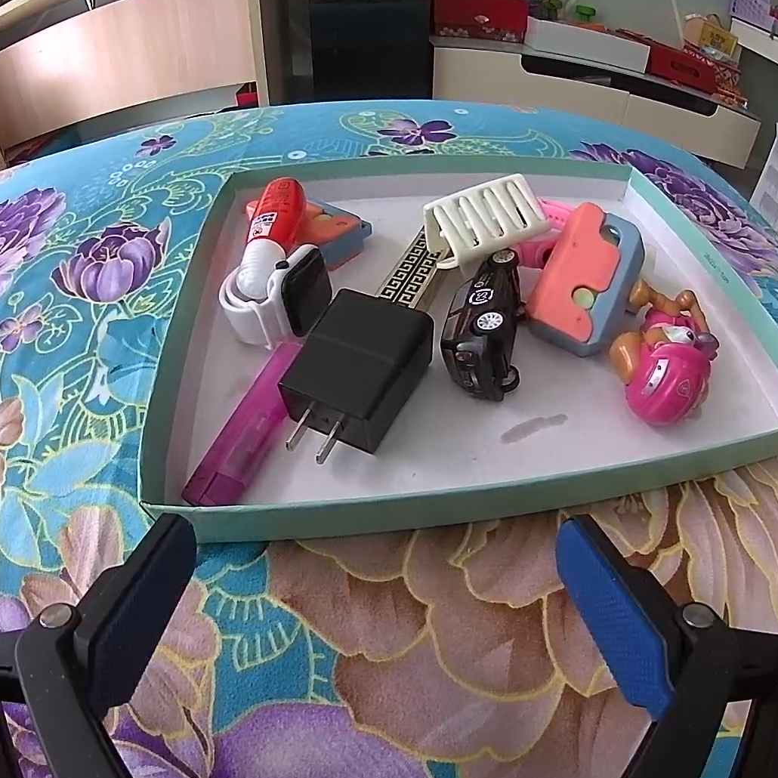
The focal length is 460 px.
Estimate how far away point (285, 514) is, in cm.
13.3
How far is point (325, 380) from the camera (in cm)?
16.2
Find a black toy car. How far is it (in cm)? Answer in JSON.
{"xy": [486, 309], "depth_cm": 17.3}
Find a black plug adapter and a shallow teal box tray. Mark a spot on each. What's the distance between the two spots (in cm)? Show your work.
Black plug adapter: pixel (368, 353), depth ≈ 16.5 cm
Shallow teal box tray: pixel (561, 442), depth ≈ 17.1 cm
Gap in the image plane ≈ 8.3 cm
Depth gap = 17.1 − 16.5 = 0.6 cm
Straight-line distance = √(gap in the image plane² + depth gap²) = √(8.3² + 0.6²) = 8.3 cm
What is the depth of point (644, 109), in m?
1.119
